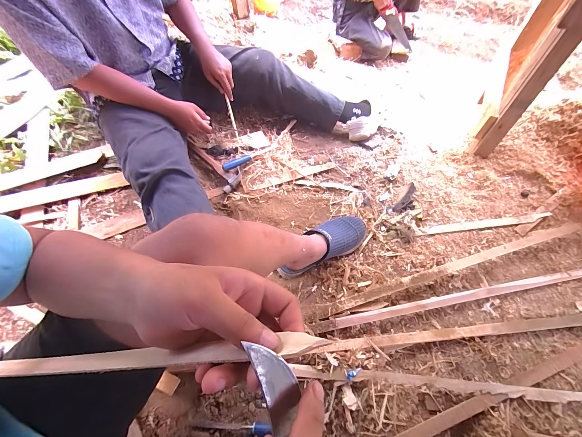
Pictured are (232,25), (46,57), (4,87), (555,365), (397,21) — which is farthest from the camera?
(397,21)

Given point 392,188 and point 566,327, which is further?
point 392,188

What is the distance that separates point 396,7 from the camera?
2.053m

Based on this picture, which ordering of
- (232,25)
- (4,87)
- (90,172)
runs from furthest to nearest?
(232,25)
(4,87)
(90,172)

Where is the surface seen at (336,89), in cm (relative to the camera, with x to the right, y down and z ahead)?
(27.7, -78.0, 162.5)

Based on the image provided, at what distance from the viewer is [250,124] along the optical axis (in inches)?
42.38

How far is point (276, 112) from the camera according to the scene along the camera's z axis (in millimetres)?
1087

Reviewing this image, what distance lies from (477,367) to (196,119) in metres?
1.019

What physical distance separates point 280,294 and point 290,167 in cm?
75.7

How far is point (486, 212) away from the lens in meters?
0.812

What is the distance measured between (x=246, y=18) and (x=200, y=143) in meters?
0.990

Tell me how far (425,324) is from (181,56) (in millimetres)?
1113

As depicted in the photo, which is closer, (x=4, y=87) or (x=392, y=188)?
(x=392, y=188)

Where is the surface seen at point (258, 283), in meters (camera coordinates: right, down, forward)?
(-0.025, 0.048, 0.201)

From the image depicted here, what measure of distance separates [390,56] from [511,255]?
1975 mm

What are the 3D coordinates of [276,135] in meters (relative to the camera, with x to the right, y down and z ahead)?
(-0.055, -0.321, 1.044)

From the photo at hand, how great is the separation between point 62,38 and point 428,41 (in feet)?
8.570

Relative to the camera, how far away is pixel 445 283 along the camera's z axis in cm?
69.1

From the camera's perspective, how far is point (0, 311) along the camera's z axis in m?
0.680

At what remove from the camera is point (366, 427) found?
52.3cm

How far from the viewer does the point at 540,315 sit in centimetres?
63.7

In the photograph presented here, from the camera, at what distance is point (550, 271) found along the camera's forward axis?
70.6cm

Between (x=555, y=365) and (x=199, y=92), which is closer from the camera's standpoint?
(x=555, y=365)
